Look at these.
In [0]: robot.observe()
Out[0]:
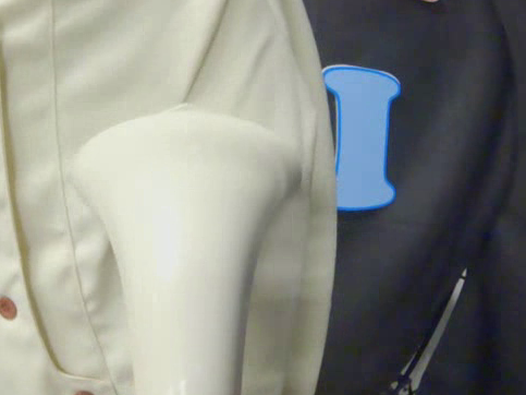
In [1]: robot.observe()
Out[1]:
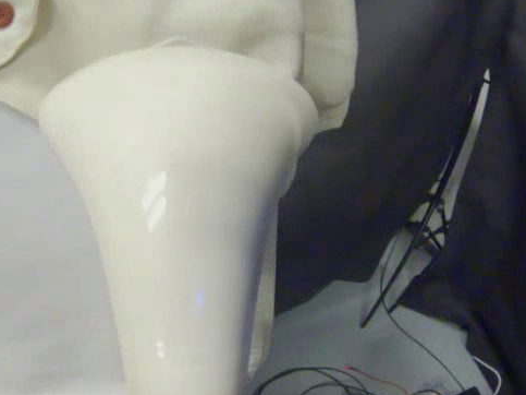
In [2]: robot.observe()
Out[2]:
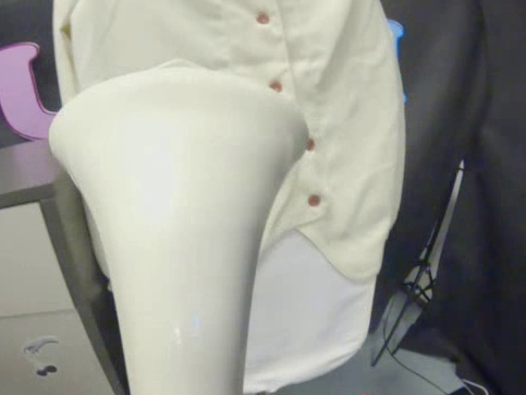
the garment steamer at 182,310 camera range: 9.3 cm.
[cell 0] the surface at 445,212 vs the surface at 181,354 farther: The surface at 445,212.
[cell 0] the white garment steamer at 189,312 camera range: 9.3 cm.
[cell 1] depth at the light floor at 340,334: 104.2 cm.
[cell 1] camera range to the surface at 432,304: 110.0 cm.
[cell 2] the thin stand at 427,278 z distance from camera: 135.1 cm.
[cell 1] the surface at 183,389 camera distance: 8.6 cm.
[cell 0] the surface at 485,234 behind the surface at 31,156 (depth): 55.6 cm.
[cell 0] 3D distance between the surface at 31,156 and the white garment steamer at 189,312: 13.7 cm.
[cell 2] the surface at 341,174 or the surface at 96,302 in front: The surface at 96,302.
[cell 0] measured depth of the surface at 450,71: 60.8 cm.
